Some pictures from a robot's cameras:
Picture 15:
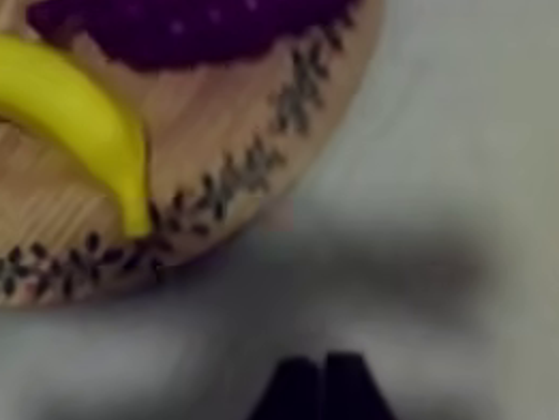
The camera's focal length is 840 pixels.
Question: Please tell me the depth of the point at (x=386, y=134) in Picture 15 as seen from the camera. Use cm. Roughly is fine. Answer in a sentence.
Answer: The estimated depth of the point at (x=386, y=134) in Picture 15 from the camera is 34 cm.

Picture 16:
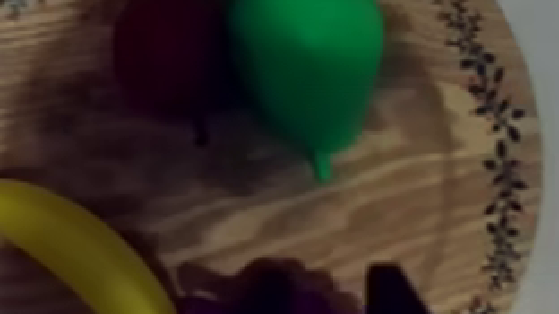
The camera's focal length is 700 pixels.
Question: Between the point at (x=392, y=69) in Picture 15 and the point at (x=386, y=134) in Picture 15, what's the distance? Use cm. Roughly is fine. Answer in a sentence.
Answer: The distance separating the point at (x=392, y=69) in Picture 15 and the point at (x=386, y=134) in Picture 15 is roughly 3 cm.

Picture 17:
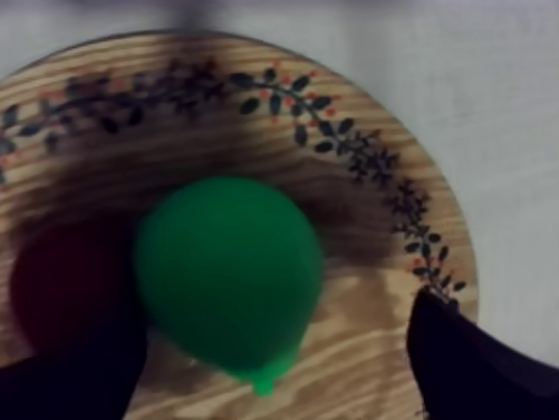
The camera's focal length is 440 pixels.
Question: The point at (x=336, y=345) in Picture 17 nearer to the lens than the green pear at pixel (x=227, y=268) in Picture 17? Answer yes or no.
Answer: No

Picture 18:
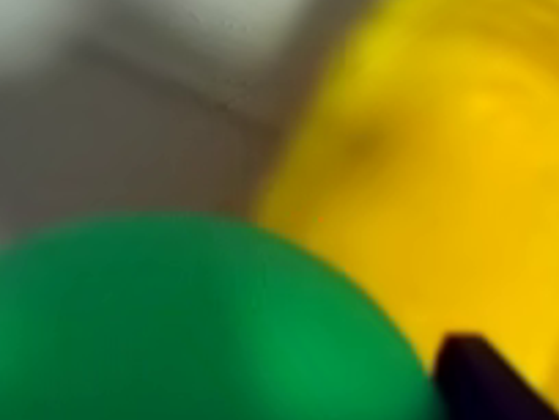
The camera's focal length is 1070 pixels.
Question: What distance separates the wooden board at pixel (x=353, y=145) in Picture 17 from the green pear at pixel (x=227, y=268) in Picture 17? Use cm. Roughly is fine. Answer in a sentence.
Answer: Measured point to point, the wooden board at pixel (x=353, y=145) in Picture 17 and the green pear at pixel (x=227, y=268) in Picture 17 are 8 cm apart.

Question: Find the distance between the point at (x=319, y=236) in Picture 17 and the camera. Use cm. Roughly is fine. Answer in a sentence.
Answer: The point at (x=319, y=236) in Picture 17 sits 18 cm from the camera.

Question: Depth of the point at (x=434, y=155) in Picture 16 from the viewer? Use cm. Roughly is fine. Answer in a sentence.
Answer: By my estimate, the point at (x=434, y=155) in Picture 16 is 33 cm from the camera.

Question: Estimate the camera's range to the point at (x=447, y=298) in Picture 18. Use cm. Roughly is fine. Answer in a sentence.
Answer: The point at (x=447, y=298) in Picture 18 is at a depth of 38 cm.

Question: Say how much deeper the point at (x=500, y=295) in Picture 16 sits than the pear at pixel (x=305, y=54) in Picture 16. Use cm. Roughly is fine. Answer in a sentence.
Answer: From the camera, the point at (x=500, y=295) in Picture 16 is more distant than the pear at pixel (x=305, y=54) in Picture 16 by 7 cm.

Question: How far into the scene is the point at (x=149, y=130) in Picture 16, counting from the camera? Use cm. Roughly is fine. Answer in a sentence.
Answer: The camera's distance to the point at (x=149, y=130) in Picture 16 comes out to 31 cm.

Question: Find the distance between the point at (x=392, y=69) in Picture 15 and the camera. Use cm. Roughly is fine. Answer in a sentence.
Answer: Looking through the camera, the point at (x=392, y=69) in Picture 15 is about 35 cm away.

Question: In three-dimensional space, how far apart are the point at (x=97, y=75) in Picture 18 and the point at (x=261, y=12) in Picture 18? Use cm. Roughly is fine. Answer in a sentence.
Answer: As the crow flies, the point at (x=97, y=75) in Picture 18 to the point at (x=261, y=12) in Picture 18 is 6 cm.

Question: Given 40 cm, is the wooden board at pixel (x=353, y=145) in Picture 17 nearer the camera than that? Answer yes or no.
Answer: Yes

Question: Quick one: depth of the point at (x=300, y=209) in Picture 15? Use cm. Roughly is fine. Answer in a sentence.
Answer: The point at (x=300, y=209) in Picture 15 is at a depth of 34 cm.

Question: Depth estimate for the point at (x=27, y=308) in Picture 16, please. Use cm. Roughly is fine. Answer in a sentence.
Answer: Along the camera's viewing axis, the point at (x=27, y=308) in Picture 16 is 30 cm out.

